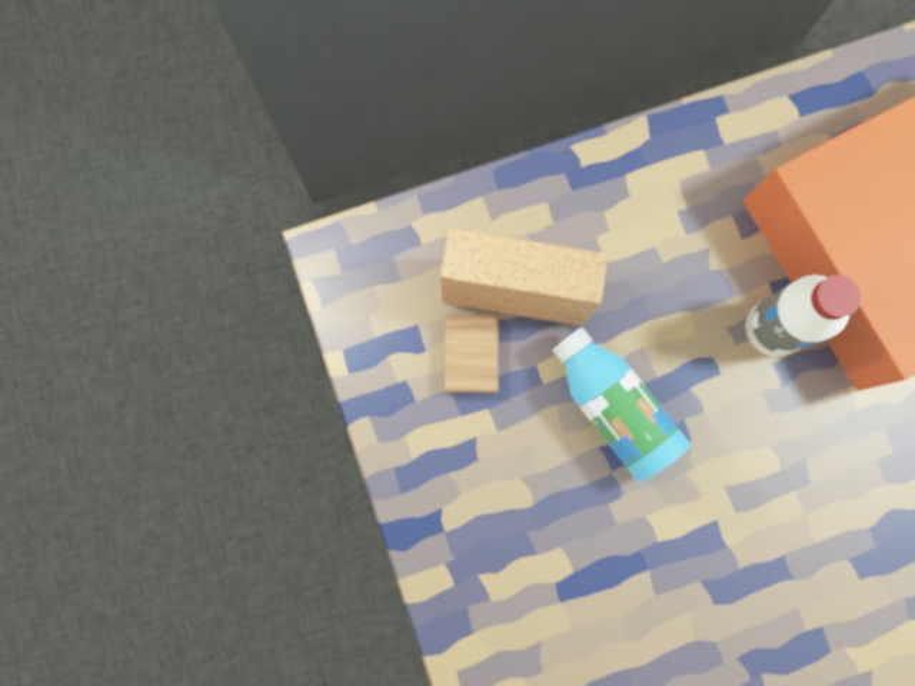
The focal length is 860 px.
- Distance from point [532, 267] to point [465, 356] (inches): 4.3 inches
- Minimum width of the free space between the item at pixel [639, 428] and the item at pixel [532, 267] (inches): 0.3 inches
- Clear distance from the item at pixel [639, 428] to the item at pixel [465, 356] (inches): 1.8 inches
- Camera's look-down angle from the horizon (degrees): 81 degrees
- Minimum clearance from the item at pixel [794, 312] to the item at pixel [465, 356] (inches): 8.2 inches
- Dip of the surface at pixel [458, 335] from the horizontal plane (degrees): 0 degrees
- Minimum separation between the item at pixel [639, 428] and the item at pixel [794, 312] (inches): 4.0 inches
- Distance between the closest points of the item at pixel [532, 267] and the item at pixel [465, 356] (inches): 0.2 inches
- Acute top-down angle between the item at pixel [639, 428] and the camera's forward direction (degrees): 37 degrees
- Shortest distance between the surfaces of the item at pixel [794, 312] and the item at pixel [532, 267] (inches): 5.3 inches
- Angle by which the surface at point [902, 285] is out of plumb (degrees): 90 degrees
